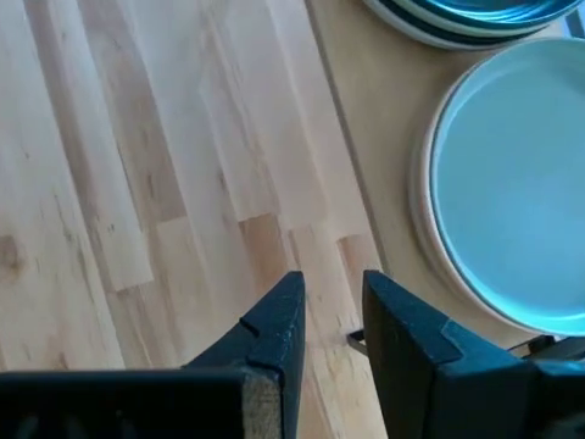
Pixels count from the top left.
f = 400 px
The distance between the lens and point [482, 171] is 0.253 m.
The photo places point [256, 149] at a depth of 0.396 m.
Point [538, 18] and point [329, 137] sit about 0.213 m from each other.
